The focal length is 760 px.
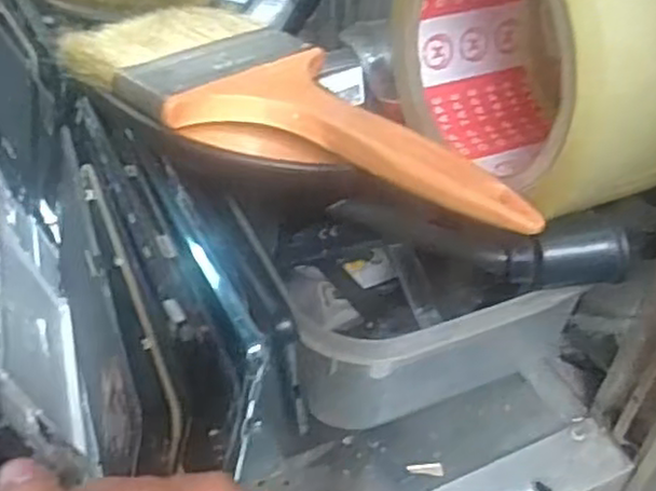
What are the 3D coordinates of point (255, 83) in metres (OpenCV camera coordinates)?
(-0.027, -0.060, 0.284)

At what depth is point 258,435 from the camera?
0.970ft

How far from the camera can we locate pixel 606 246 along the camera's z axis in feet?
0.822

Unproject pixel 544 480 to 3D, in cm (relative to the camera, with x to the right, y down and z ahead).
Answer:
(8.1, 8.9, 28.9)

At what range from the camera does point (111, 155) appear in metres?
0.312

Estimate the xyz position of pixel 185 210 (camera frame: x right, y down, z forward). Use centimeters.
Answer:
(-5.4, -1.3, 28.7)

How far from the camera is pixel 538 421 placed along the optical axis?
308 millimetres

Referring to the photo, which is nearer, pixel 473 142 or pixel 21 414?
pixel 21 414

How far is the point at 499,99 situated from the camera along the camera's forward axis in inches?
11.88

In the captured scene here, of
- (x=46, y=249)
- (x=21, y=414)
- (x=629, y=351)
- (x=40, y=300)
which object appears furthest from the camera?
(x=46, y=249)

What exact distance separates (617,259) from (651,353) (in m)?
0.042

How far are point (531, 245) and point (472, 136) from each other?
0.058 m

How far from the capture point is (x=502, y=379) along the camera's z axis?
1.057 feet

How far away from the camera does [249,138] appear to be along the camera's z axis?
0.275 meters

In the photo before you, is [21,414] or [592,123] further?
[21,414]

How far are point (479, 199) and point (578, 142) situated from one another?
35mm

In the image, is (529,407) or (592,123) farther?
(529,407)

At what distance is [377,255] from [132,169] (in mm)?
108

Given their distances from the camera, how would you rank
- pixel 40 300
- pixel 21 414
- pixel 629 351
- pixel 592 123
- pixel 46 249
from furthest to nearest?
pixel 46 249, pixel 40 300, pixel 629 351, pixel 21 414, pixel 592 123

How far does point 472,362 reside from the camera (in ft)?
1.047

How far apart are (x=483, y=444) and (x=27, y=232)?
0.219 meters

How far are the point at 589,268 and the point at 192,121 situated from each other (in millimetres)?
143

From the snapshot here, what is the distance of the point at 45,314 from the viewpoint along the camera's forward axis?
31.1cm
